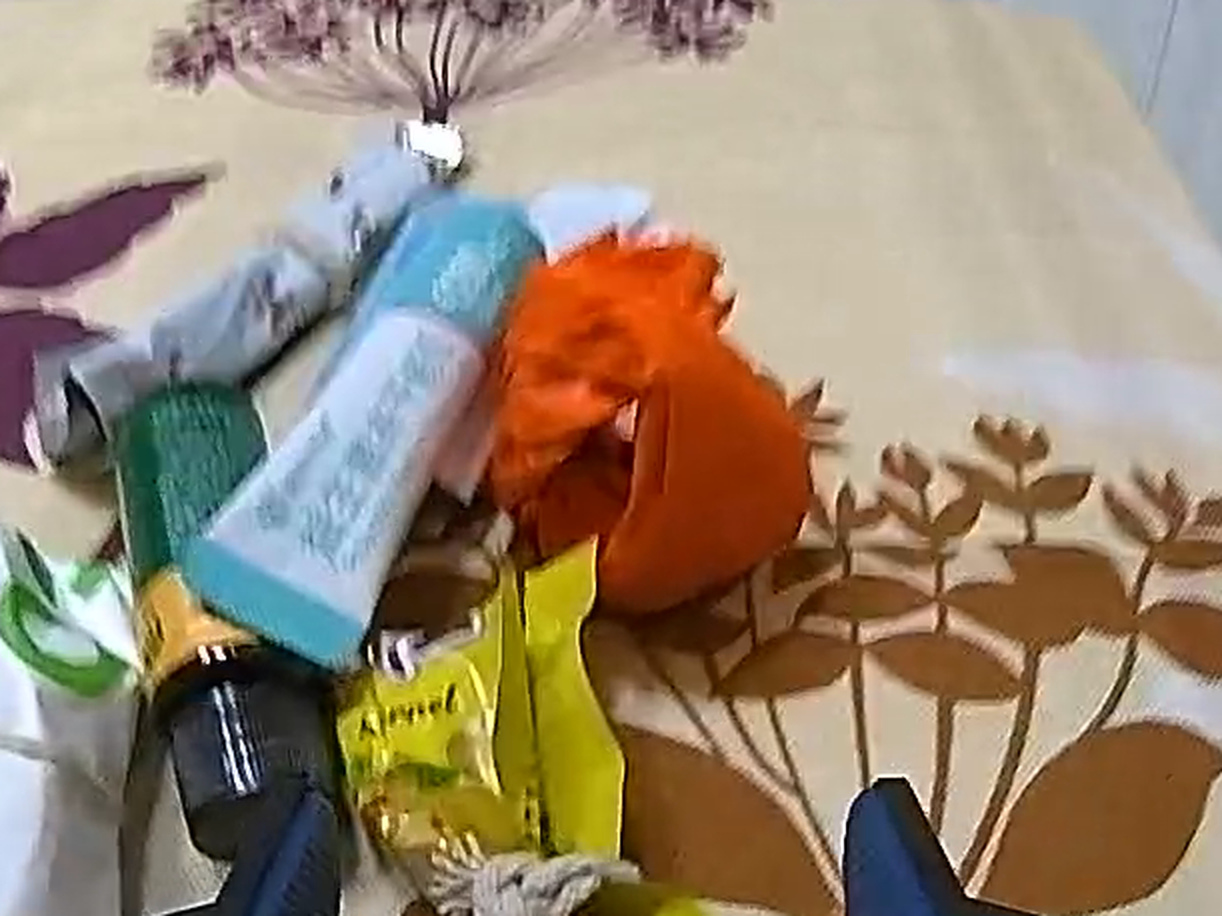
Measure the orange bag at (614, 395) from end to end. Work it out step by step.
Real size ≈ 5.2 cm
Edges: (548, 262), (712, 589)
Apparent size = √((712 - 548)² + (589 - 262)²) = 366 px
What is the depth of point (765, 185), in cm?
25.4
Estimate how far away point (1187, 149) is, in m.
0.774
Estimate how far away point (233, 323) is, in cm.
20.0
